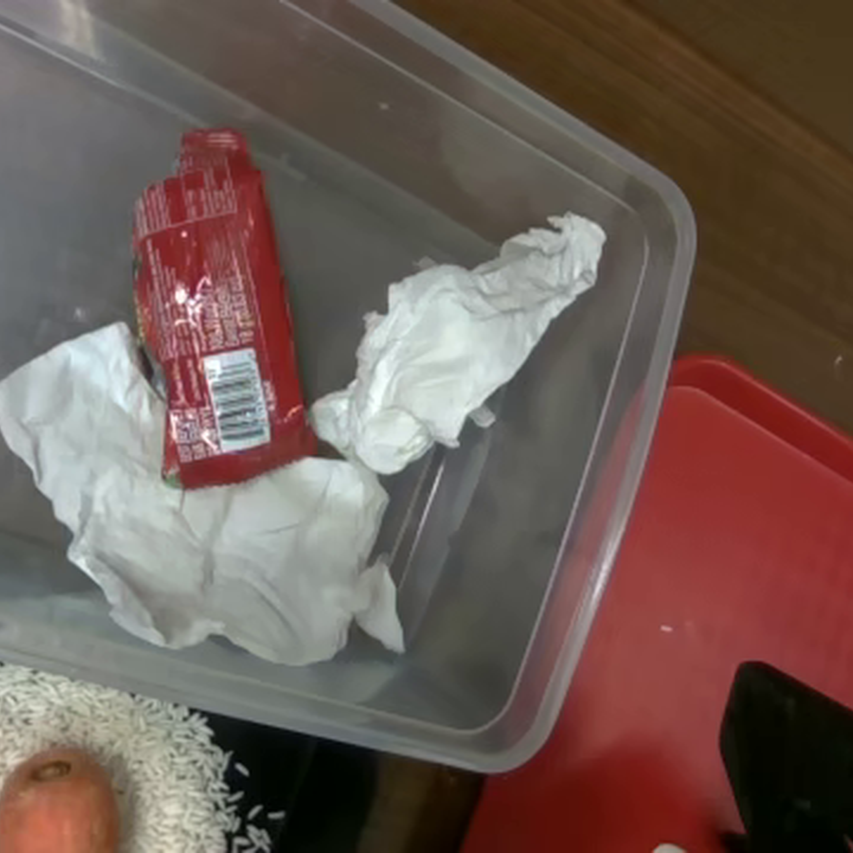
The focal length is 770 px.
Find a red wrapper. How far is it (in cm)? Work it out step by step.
Location: (219, 309)
Edges: (182, 147), (243, 478)
Apparent size = sqrt((243 - 182)^2 + (478 - 147)^2) = 337 px
True size ≈ 11.6 cm
Depth = focal length * true size / apparent size = 770 * 11.6 / 337 = 26.5 cm
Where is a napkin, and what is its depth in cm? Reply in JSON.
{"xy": [238, 546], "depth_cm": 26.3}
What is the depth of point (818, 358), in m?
0.403
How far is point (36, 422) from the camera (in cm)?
24.8
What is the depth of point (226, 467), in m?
0.255
